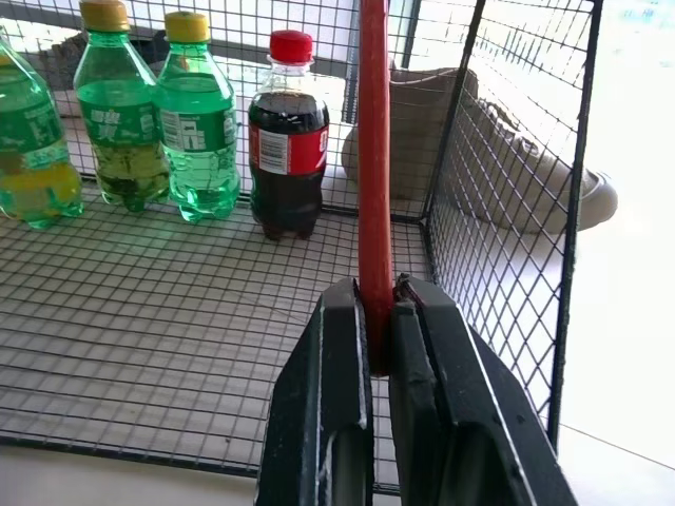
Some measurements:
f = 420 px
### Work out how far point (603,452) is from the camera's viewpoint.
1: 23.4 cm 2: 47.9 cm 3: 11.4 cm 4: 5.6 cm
1

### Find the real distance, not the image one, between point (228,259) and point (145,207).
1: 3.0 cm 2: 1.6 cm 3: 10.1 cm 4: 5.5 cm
3

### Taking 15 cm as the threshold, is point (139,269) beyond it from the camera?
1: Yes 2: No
1

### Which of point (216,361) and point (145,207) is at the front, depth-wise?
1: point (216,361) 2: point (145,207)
1

